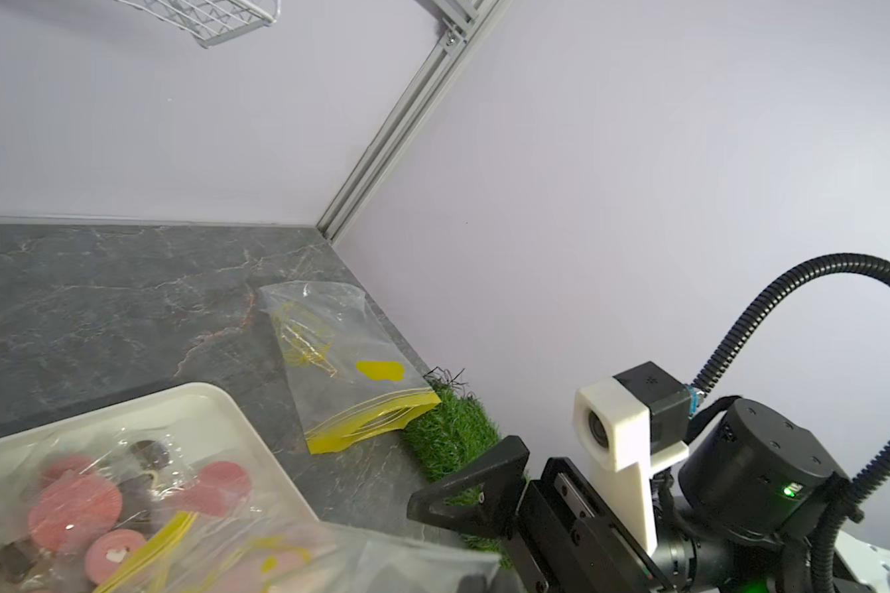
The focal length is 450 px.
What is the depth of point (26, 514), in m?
0.260
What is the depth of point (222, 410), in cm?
42.3
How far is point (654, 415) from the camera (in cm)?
17.8
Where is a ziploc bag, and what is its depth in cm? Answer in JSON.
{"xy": [360, 392], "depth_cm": 50.4}
